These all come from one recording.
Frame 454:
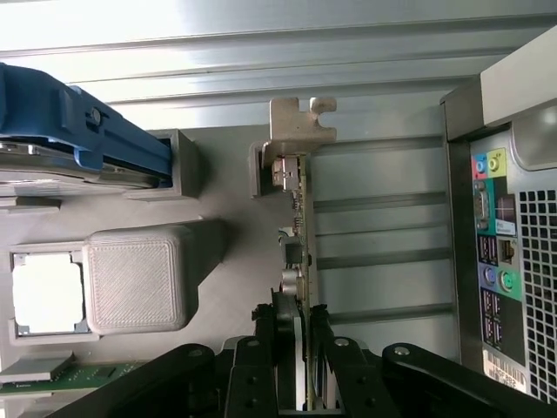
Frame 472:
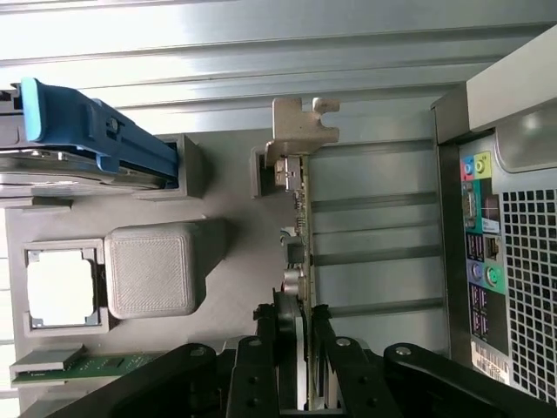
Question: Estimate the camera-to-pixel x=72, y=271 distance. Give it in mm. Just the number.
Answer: 229

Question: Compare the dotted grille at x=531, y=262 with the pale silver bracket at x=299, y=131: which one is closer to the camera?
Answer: pale silver bracket

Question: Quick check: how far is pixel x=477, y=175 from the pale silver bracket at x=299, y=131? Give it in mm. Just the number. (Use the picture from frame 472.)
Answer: 149

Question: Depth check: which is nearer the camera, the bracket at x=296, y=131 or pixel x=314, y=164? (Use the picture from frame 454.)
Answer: bracket at x=296, y=131

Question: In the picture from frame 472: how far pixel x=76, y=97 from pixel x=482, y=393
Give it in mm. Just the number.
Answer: 130

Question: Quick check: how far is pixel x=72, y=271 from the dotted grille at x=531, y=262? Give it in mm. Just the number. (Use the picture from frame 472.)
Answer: 277

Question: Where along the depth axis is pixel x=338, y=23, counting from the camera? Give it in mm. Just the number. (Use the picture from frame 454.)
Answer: 237

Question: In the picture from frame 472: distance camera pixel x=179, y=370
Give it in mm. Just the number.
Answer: 90

